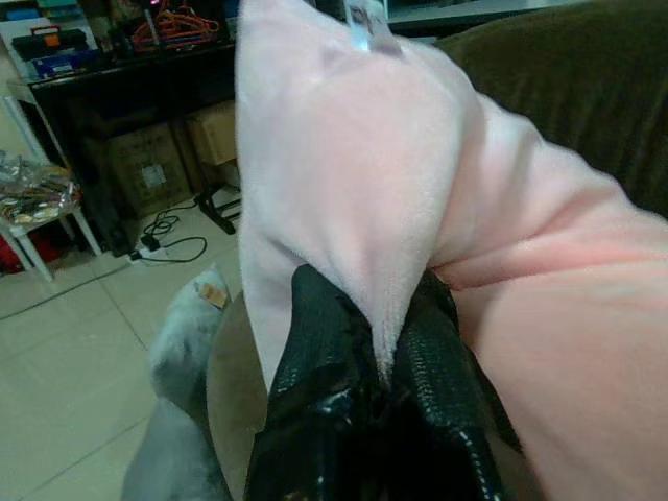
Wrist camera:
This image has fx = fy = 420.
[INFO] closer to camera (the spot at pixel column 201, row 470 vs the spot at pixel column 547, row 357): The spot at pixel column 547, row 357
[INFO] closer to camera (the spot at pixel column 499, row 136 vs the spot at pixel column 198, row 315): The spot at pixel column 499, row 136
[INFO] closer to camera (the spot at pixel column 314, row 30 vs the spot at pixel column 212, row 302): The spot at pixel column 314, row 30
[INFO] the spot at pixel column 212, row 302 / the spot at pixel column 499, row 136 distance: 27.9 in
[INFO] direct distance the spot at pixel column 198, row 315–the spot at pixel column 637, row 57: 28.0 in
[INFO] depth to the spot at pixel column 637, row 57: 19.5 in
